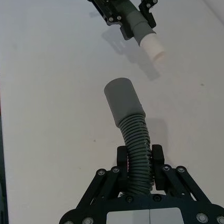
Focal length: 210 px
Which object lies further away from the lens, point x=143, y=19 or point x=2, y=71?

point x=2, y=71

If you measured straight from point x=2, y=71 to point x=187, y=116 with a ruler, what would you get? (in millimeters)

291 mm

Does point x=112, y=9 sit beyond the 100 mm mark from the camera? Answer yes or no.

yes

What distance separates point x=218, y=89 from the camera? (in millimeters)

365 mm

Depth reading at point x=187, y=116? (in millimeters)

325 mm

Let me check the distance from point x=123, y=174 to point x=143, y=19. (in millimeters)

179 mm

How far would I have to move to get from point x=16, y=0 to point x=112, y=9 in a straight line? (in millimeters)

243 mm

Which is farther from the spot the photo was taken from, point x=123, y=174 or point x=16, y=0?

point x=16, y=0

